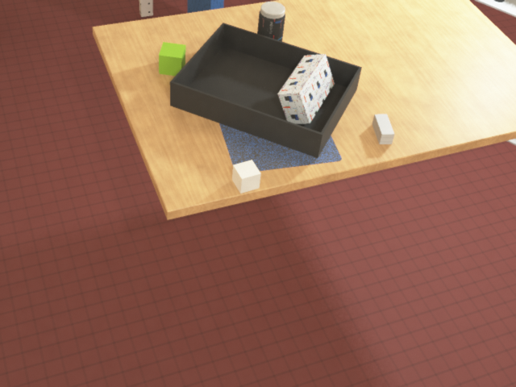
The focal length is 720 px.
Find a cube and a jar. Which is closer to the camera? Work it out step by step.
Cube: pixel (246, 176), depth ≈ 159.8 cm
Jar: pixel (272, 20), depth ≈ 191.5 cm
Compare the depths: 159.8 < 191.5
Closer to the camera: cube
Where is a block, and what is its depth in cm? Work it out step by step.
Position in the image: (383, 129)
Opposite edges: (377, 114), (388, 144)
Span in the image = √((388 − 377)² + (144 − 114)²) = 32 px
Actual span ≈ 8.3 cm
Distance from the camera = focal length × actual span / span in the image = 720 × 8.3 / 32 = 186.8 cm
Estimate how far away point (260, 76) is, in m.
1.923
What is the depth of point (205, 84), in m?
1.883
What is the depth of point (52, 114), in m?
3.057
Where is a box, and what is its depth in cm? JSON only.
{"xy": [306, 89], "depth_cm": 175.1}
